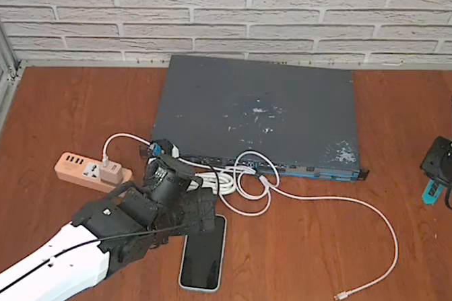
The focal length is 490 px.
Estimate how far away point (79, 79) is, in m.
1.205
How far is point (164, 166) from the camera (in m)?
0.630
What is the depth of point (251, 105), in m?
1.104
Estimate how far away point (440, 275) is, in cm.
89.2
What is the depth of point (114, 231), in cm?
56.5
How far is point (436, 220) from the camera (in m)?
0.972
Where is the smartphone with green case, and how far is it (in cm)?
(203, 264), 108.5 cm
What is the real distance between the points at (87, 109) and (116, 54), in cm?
18.4
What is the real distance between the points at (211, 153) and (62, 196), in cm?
31.6
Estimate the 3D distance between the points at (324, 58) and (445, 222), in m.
0.494
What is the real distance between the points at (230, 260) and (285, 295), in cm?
11.8
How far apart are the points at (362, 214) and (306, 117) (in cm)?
24.0
